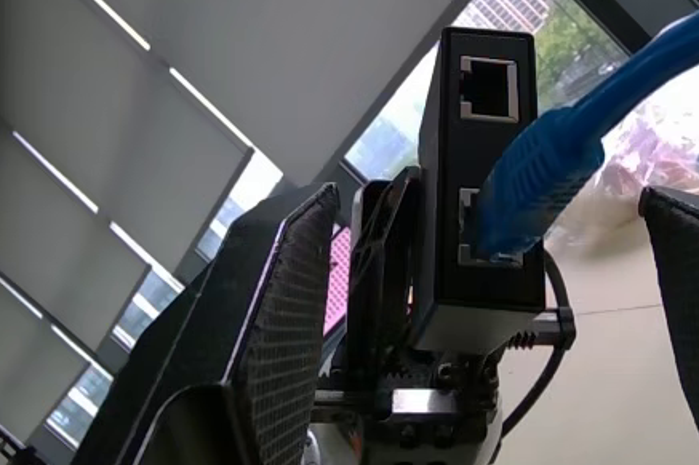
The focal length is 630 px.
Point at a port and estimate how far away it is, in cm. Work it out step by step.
Location: (488, 82)
Edges: (459, 89), (517, 89)
Size in pixels = 517 - 459 = 58 px
Physical size ~ 1.2 cm
Distance = focal length * physical size / size in pixels = 630 * 1.2 / 58 = 13.0 cm
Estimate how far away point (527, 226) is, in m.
0.10
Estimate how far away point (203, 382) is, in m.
0.06
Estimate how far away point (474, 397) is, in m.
0.19
